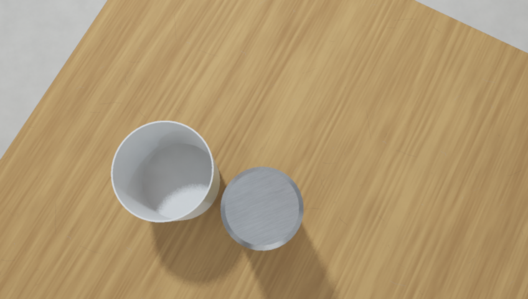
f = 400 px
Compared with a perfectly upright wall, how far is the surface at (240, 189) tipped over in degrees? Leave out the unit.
90
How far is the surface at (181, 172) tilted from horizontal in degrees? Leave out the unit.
0
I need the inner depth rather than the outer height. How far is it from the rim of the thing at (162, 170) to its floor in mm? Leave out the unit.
78
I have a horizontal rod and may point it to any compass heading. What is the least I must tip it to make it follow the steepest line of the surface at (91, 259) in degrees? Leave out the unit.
0
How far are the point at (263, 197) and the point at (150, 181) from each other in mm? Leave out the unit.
169
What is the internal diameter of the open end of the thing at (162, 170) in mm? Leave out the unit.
89
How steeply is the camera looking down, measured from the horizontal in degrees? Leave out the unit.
79
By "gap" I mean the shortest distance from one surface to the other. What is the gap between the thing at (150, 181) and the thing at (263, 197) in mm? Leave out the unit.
17
